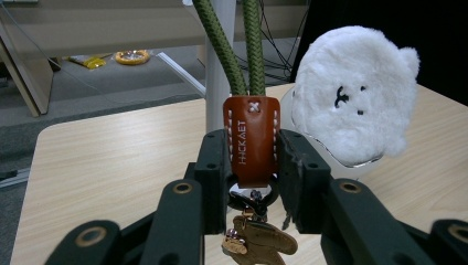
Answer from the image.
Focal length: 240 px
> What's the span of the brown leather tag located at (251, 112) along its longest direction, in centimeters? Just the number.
3.4
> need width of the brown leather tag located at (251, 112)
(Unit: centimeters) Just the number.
1.8
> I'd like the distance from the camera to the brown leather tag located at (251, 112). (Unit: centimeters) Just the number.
8.9
